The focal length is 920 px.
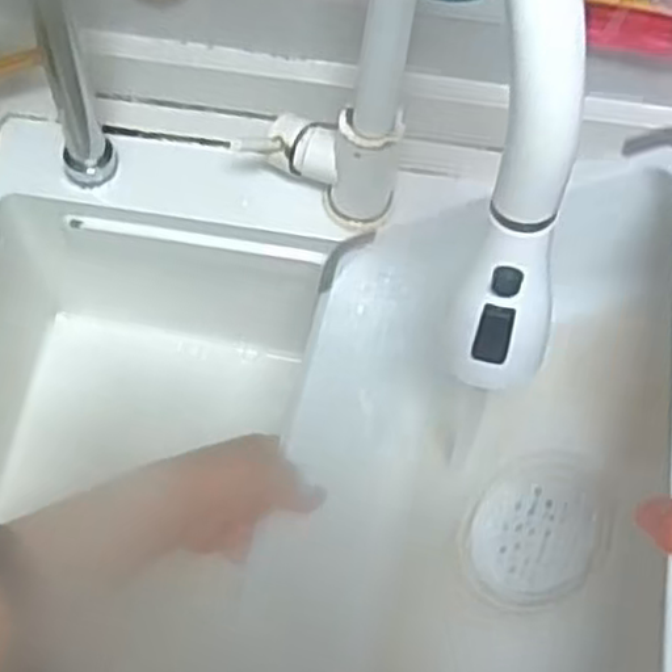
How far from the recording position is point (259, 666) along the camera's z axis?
0.547 metres

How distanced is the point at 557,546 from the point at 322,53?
0.415 meters

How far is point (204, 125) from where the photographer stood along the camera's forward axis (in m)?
0.737

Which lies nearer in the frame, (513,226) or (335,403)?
(513,226)

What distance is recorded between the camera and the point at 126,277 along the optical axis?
0.857 m

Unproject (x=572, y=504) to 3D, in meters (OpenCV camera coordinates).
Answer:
(0.134, 0.096, 0.540)

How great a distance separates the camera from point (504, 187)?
0.383 metres

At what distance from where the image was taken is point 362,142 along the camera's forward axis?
0.628 meters

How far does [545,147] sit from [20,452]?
0.599 meters

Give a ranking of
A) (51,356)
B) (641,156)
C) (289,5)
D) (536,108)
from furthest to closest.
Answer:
1. (51,356)
2. (289,5)
3. (641,156)
4. (536,108)

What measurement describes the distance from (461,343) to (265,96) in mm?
381

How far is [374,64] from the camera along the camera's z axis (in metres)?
0.571

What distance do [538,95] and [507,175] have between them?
3.7 cm

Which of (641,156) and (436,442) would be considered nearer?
(641,156)

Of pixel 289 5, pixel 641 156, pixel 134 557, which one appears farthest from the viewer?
pixel 289 5

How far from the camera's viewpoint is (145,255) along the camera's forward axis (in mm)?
856

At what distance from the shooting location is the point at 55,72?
1.993 feet

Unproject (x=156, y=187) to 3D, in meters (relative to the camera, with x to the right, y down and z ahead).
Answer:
(-0.146, -0.122, 0.735)

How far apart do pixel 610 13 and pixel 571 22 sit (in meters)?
0.313

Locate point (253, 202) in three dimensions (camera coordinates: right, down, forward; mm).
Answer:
(-69, -111, 759)

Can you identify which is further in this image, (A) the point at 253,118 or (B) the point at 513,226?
(A) the point at 253,118

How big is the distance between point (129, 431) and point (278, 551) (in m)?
0.307

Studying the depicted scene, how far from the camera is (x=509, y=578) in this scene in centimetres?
53.5
